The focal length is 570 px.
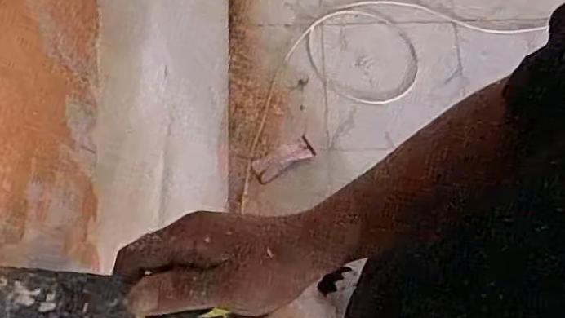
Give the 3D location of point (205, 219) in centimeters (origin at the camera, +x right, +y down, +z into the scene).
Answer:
(-5.0, 3.9, 36.3)

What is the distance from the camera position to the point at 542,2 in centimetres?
182.2

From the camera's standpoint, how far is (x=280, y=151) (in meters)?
1.529

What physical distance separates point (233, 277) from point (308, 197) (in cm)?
117.5

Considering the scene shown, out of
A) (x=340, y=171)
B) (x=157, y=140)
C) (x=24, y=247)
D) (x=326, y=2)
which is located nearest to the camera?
(x=24, y=247)

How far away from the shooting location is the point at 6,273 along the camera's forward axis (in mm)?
286

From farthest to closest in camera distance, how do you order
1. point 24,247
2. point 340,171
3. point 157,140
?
1. point 340,171
2. point 157,140
3. point 24,247

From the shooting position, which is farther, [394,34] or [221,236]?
[394,34]

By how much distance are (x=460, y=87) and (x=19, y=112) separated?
143.5 cm

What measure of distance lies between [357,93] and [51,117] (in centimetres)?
129.8

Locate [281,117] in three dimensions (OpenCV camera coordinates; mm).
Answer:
(-3, -114, 1567)

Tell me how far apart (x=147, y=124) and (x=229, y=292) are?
978mm

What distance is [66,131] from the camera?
0.397m

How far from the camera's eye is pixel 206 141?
4.424 ft

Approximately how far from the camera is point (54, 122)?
1.241ft

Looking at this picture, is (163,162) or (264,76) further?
(264,76)

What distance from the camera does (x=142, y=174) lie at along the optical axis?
4.223 ft

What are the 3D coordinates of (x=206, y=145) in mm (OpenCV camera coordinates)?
(-182, -32, 1350)

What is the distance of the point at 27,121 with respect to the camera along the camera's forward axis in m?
0.335

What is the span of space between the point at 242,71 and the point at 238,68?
17 mm

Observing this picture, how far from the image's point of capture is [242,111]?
5.105 ft

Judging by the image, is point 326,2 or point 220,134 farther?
point 326,2

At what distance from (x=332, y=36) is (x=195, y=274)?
1394 mm
